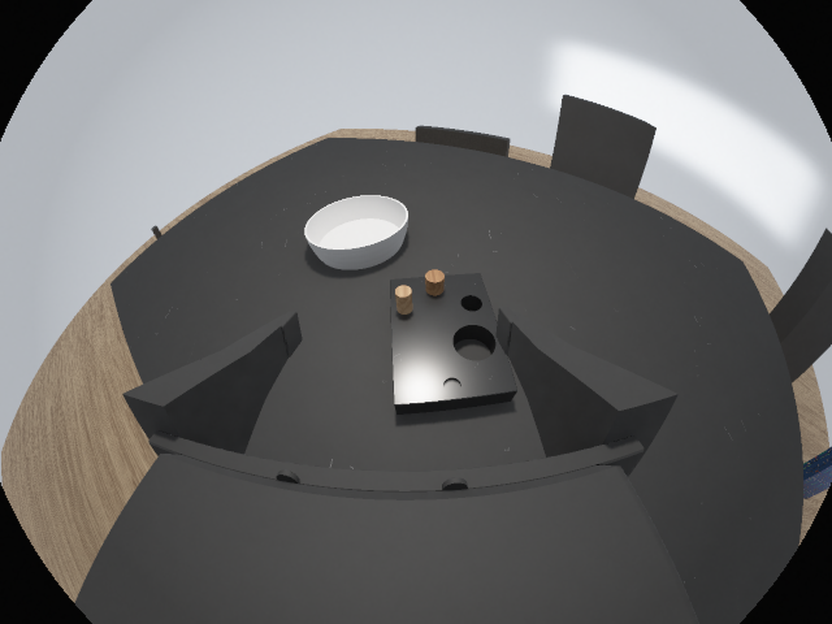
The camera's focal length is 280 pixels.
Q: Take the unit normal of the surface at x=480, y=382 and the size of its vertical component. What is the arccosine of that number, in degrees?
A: 0
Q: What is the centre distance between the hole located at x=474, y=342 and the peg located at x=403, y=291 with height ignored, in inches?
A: 3.1
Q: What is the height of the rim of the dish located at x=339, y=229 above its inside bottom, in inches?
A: 1.5
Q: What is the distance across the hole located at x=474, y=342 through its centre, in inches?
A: 1.6
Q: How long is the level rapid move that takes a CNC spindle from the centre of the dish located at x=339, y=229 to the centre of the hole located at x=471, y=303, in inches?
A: 8.2
